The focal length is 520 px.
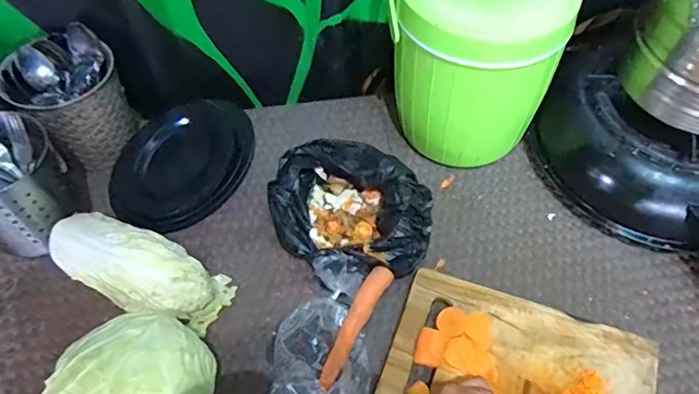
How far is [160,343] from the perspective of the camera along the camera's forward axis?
53.3 centimetres

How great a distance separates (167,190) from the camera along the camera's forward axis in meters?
0.740

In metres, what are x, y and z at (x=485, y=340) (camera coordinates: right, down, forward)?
(0.159, 0.167, 0.589)

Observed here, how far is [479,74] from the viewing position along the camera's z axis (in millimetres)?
601

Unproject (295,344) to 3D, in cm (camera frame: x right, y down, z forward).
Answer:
(-6.0, 16.7, 58.8)

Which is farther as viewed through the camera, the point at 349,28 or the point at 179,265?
the point at 349,28

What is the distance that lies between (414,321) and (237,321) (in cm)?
21.3

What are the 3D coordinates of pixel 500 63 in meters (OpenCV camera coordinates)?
(0.173, -0.151, 0.590)

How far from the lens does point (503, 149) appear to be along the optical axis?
28.74 inches

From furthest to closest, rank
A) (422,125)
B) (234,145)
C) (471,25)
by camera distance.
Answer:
(234,145) → (422,125) → (471,25)

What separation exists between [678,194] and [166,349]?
0.618 meters

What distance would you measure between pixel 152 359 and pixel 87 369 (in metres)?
0.058

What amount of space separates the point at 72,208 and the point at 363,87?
1.518ft

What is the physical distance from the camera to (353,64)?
843 mm

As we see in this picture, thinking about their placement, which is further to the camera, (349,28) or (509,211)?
(349,28)

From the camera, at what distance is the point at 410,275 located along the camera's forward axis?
65.4 cm

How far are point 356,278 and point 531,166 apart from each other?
0.322 metres

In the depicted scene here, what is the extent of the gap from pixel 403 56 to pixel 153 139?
0.379m

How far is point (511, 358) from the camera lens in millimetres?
581

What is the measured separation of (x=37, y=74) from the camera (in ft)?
2.376

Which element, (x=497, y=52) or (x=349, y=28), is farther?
(x=349, y=28)

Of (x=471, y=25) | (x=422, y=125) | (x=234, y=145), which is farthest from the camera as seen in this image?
(x=234, y=145)

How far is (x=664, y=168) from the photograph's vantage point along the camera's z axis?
24.76 inches
